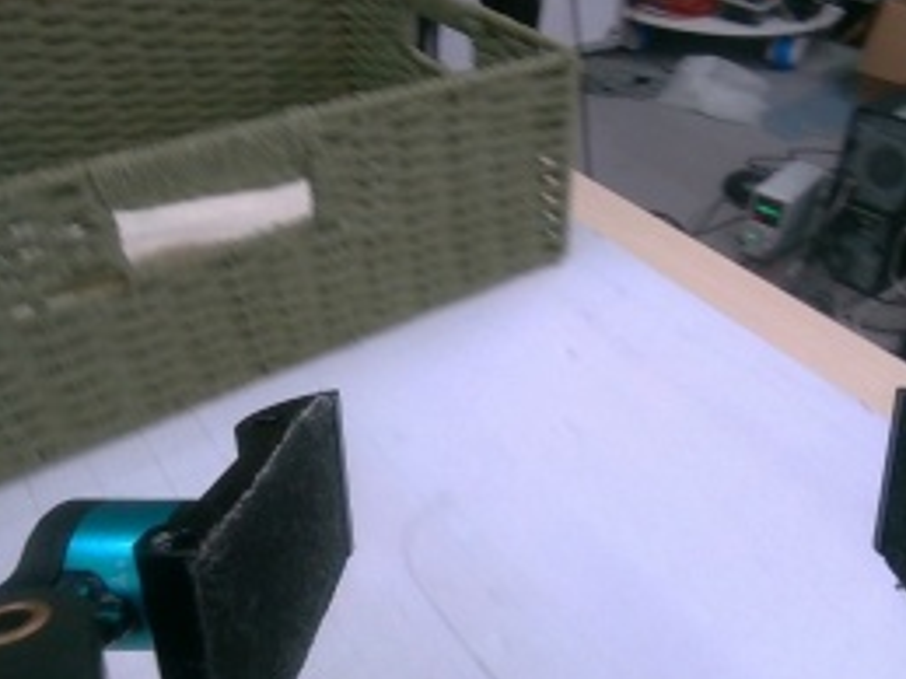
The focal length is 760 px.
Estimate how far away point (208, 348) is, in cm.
34.3
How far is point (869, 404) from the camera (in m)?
0.394
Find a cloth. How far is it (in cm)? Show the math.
Location: (215, 218)
Edge pixels: (121, 239), (314, 204)
Apparent size = sqrt((314 - 121)**2 + (239 - 204)**2) = 196 px
Physical size ~ 7.9 cm
Depth = focal length * physical size / apparent size = 760 * 7.9 / 196 = 30.6 cm
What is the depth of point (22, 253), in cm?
27.6
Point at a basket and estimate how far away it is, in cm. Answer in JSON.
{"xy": [57, 323], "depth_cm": 29.6}
